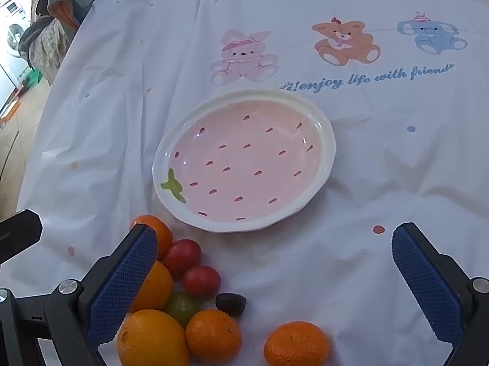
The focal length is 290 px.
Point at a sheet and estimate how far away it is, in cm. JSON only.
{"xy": [480, 124], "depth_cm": 28.2}
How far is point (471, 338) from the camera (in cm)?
4.3
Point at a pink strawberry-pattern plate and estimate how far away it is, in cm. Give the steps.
Location: (248, 157)
Opposite edges: (152, 177), (335, 144)
Size in the image = sqrt((335 - 152)^2 + (177 - 144)^2) = 186 px
Actual size: about 19.7 cm
Distance = focal length * actual size / size in the image = 290 * 19.7 / 186 = 30.7 cm
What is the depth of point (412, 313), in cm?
17.4
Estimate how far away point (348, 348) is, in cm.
16.4
